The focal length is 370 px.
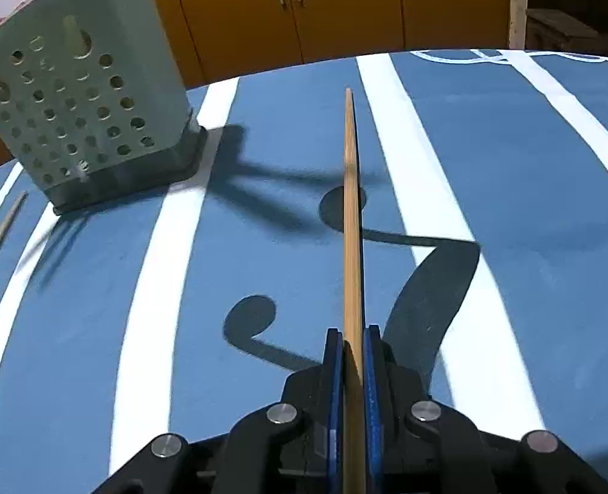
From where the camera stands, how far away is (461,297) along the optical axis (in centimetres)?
13.5

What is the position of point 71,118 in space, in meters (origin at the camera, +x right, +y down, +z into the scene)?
(-0.143, -0.075, 0.185)

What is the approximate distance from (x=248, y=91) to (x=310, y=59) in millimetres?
1134

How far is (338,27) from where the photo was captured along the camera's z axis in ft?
3.827

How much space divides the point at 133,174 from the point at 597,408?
0.269m

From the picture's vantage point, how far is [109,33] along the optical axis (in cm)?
14.9

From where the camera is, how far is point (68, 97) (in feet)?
0.569

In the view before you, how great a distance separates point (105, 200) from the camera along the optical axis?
23.5 centimetres

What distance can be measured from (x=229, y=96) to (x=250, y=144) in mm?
88

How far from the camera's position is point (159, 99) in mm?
191

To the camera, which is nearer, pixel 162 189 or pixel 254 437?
pixel 254 437

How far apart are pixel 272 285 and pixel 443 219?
8.2 centimetres

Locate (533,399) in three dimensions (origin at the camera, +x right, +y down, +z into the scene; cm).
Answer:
(7.6, 5.2, 10.2)

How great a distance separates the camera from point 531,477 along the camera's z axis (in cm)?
4.8

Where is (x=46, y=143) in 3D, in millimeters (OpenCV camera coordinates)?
(-172, -66, 197)

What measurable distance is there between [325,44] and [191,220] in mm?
1260

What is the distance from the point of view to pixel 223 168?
22.4 cm

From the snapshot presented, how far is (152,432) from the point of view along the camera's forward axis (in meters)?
0.125

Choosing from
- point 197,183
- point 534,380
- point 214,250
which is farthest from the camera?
point 197,183

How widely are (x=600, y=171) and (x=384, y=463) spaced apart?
20.1cm

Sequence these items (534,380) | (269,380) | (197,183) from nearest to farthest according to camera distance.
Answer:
1. (534,380)
2. (269,380)
3. (197,183)

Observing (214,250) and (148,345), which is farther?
(214,250)

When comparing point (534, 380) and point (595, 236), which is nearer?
point (534, 380)
